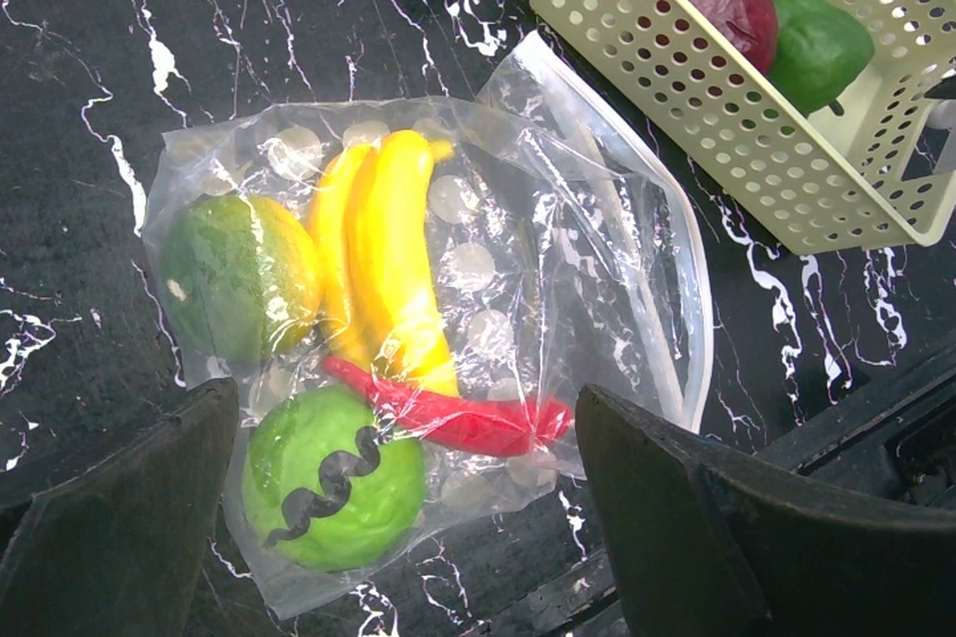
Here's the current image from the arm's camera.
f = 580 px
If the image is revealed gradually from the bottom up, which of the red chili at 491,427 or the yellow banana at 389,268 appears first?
The red chili
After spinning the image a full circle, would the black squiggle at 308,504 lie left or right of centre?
Left
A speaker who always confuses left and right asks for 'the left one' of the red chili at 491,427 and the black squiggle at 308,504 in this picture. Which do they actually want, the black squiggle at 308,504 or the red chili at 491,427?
The red chili
